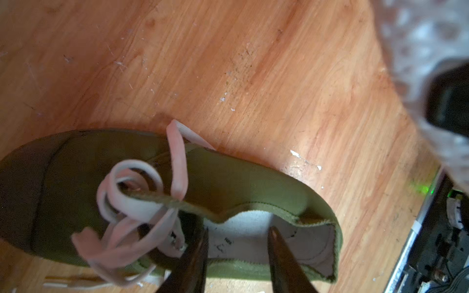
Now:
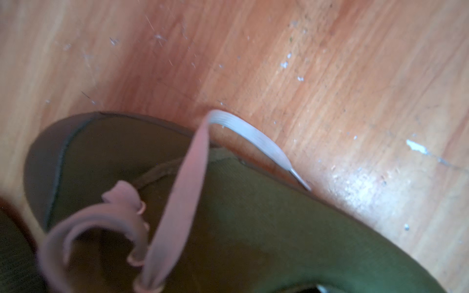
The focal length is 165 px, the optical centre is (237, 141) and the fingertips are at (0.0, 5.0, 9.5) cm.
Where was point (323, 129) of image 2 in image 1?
[246, 143]
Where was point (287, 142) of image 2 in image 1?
[225, 151]
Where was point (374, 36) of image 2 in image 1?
[274, 88]
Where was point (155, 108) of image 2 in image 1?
[114, 122]
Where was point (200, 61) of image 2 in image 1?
[158, 89]
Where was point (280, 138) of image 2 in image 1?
[220, 148]
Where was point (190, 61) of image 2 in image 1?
[149, 87]
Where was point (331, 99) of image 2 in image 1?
[251, 124]
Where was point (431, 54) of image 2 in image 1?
[300, 103]
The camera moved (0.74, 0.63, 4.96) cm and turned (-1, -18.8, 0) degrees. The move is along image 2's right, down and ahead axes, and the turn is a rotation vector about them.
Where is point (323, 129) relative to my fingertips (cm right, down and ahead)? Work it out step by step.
Same point in image 1: (246, 143)
Lens distortion: small, but non-square pixels can throw off triangulation
Depth by eye ≈ 11.1 cm
Right of the camera = (x − centre x) × depth ÷ focal length = (323 − 237) × 11.1 ÷ 165 = 5.8 cm
Down from the camera = (y − centre y) × depth ÷ focal length = (129 − 141) × 11.1 ÷ 165 = -0.8 cm
From the fingertips = (right, down, depth) − fingertips = (5.8, -0.8, 11.1) − (0.0, 5.0, 9.5) = (5.8, -5.8, 1.6) cm
Would closing now pinch that exact spot? no
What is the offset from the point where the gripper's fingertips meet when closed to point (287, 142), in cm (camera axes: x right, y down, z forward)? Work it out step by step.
Same point in image 1: (225, 151)
Lens distortion: small
With the camera's turn undone = (225, 151) rotated by (1, 18.8, 0) degrees = (280, 148)
Parallax in x = 280 − 287 = -7 px, too small to triangulate
Depth by eye ≈ 11.6 cm
Right of the camera = (x − centre x) × depth ÷ focal length = (287 − 237) × 11.6 ÷ 165 = 3.5 cm
Down from the camera = (y − centre y) × depth ÷ focal length = (142 − 141) × 11.6 ÷ 165 = 0.1 cm
From the fingertips = (right, down, depth) − fingertips = (3.5, 0.1, 11.6) − (0.0, 5.0, 9.5) = (3.5, -4.9, 2.1) cm
Would closing now pinch that exact spot? no
